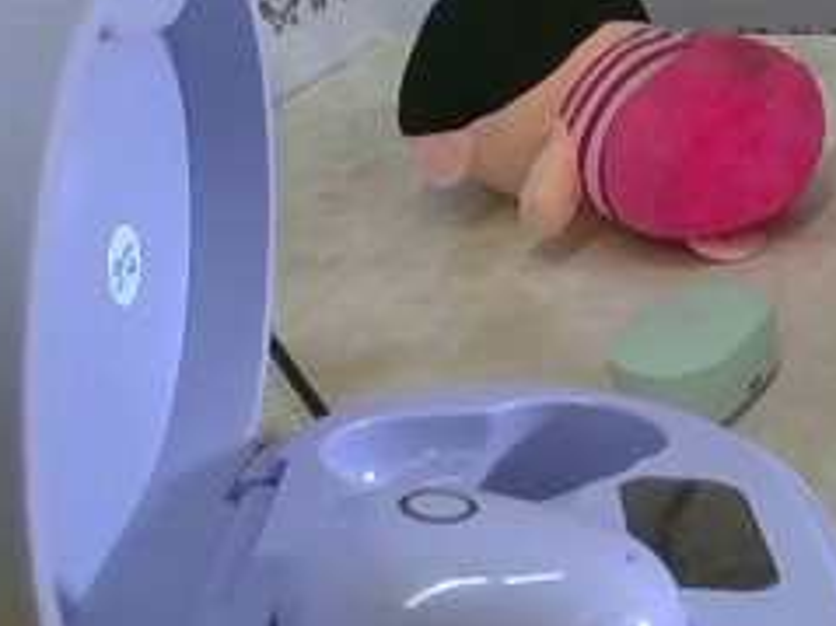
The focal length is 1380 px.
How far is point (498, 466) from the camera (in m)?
0.100
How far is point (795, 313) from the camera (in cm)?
45.6
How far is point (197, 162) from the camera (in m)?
0.104
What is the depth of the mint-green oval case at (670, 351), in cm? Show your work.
True span ≈ 5.1 cm
Edge pixels: (610, 351), (778, 351)
Span in pixels = 778 − 610 = 168 px
Depth = focal length × true span / span in pixels = 1380 × 5.1 / 168 = 41.9 cm
